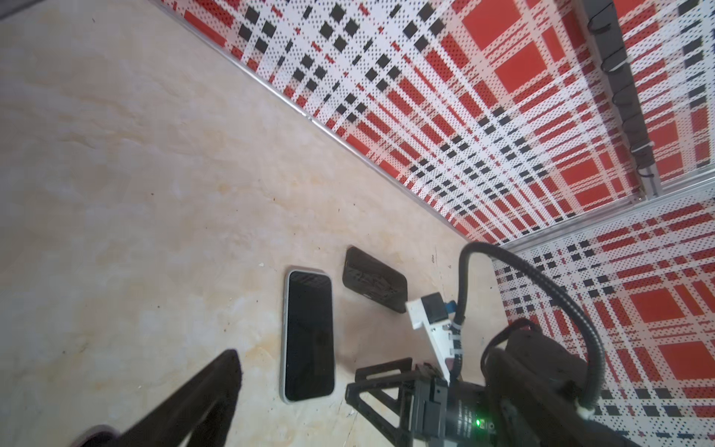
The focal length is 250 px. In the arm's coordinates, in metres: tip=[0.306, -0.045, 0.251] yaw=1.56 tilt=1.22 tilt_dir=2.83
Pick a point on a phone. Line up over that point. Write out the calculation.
Phone: at (309, 354)
Spot straight below the gripper: (199, 405)
Error right in the picture ≈ 0.107 m
Error up in the picture ≈ 0.053 m
Picture right, in the arm's axes = (cos(yaw), sin(yaw)) = (cos(1.56), sin(1.56)) = (0.011, 1.000)
Picture up, in the arm's axes = (-sin(yaw), cos(yaw)) = (-1.000, 0.011)
Move = error right × picture right + error up × picture up = 0.107 × (0.011, 1.000) + 0.053 × (-1.000, 0.011) = (-0.052, 0.108) m
Goal = tip + move = (0.306, -0.045) + (-0.052, 0.108) = (0.254, 0.063) m
Length of the move = √((-0.052)² + 0.108²) = 0.120 m
Already lined up (within 0.02 m)? 0.120 ≥ 0.02, so no
